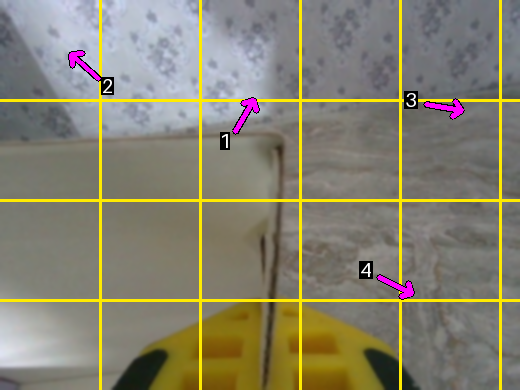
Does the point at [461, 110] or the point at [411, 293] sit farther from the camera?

the point at [461, 110]

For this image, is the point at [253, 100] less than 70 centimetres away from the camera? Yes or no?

yes

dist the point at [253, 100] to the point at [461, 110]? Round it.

around 28 centimetres

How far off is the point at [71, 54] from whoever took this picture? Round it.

around 39 centimetres

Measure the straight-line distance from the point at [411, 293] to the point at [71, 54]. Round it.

around 45 centimetres

